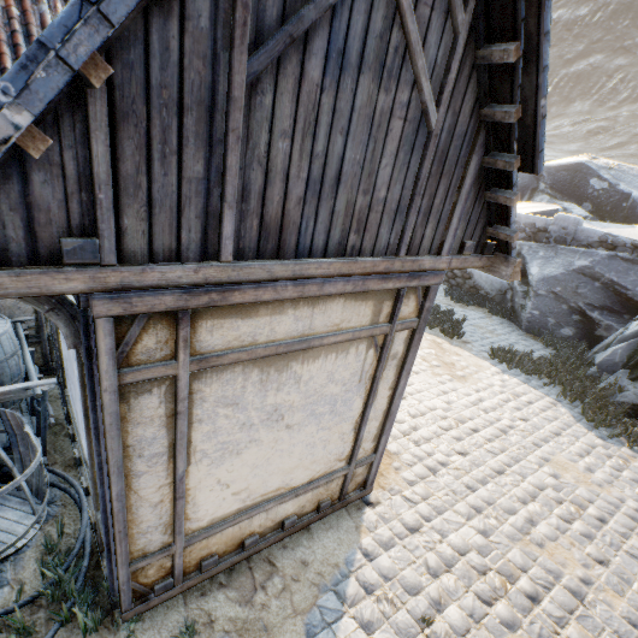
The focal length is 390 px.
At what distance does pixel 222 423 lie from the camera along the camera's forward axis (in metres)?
2.89

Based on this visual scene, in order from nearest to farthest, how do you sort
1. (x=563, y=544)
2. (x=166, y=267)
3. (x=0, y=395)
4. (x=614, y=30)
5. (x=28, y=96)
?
(x=28, y=96)
(x=166, y=267)
(x=0, y=395)
(x=563, y=544)
(x=614, y=30)

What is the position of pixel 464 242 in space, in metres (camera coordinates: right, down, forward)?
(1.40, -0.73, 3.81)

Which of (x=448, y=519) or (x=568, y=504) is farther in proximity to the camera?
(x=568, y=504)

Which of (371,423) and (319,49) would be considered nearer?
(319,49)

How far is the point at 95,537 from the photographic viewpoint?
359cm

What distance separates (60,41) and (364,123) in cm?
178

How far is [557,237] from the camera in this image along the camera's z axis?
12.5m

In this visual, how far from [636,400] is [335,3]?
9.26 meters

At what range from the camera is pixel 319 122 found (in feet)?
7.83

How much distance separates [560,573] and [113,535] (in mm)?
4761

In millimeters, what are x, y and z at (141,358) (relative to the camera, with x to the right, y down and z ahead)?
(-1068, 239, 2276)

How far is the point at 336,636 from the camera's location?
3319 mm

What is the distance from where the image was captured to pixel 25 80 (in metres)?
1.22

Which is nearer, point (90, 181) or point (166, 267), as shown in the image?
point (90, 181)

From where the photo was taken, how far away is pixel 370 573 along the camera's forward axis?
12.8ft

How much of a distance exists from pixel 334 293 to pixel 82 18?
2.05m

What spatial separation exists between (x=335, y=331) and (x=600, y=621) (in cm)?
416

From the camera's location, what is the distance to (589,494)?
5.65 meters

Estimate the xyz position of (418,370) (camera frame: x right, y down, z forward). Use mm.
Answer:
(2112, 1112, 8235)

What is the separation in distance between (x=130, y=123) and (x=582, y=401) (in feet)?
30.8

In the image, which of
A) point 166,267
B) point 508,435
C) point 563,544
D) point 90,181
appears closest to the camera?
point 90,181

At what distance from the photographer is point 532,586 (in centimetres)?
412
